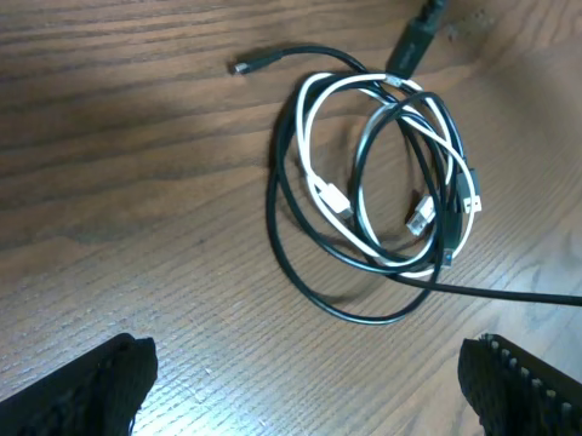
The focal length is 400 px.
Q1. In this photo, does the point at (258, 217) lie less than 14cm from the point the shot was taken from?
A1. nope

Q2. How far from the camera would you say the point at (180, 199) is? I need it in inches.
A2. 7.4in

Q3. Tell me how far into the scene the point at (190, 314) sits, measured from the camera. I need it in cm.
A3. 18.5cm

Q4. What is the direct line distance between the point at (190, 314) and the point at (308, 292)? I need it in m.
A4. 0.064m

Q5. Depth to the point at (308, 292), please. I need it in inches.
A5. 8.5in

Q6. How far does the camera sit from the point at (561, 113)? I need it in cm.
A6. 41.1cm

